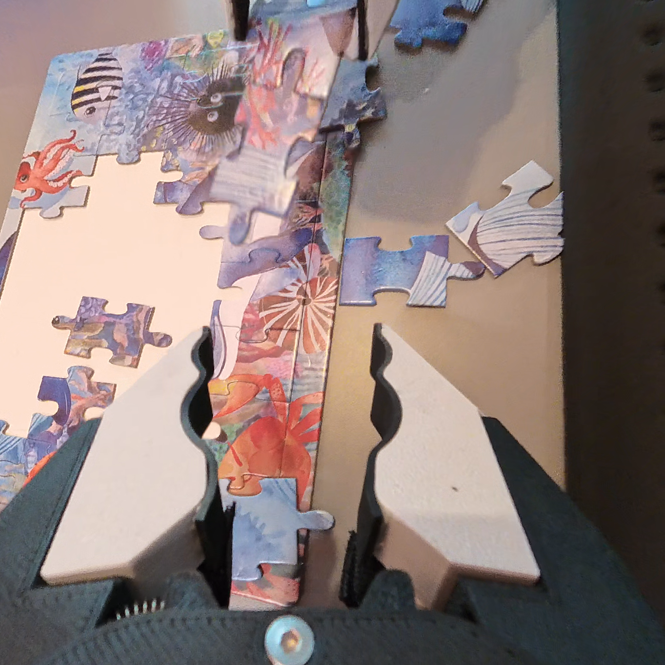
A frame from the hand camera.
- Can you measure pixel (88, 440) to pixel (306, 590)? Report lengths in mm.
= 117
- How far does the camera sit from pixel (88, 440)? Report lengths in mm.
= 77
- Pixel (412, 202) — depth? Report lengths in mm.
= 197
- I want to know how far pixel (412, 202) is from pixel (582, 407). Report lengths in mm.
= 113
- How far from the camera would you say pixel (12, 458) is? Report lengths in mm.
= 184
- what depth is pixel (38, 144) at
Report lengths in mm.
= 248
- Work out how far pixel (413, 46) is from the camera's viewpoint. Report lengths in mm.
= 223
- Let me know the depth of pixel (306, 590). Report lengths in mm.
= 150
